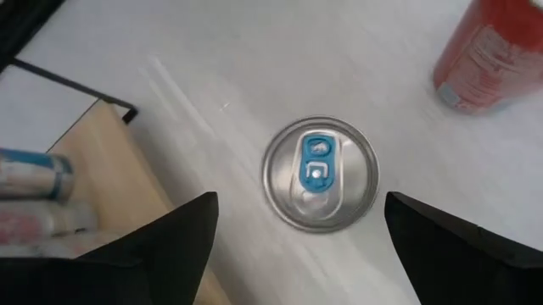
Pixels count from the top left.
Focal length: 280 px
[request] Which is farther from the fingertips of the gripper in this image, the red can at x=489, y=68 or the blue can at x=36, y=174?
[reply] blue can
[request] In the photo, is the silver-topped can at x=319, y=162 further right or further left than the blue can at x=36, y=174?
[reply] right
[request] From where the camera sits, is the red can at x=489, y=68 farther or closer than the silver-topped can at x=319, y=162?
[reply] closer
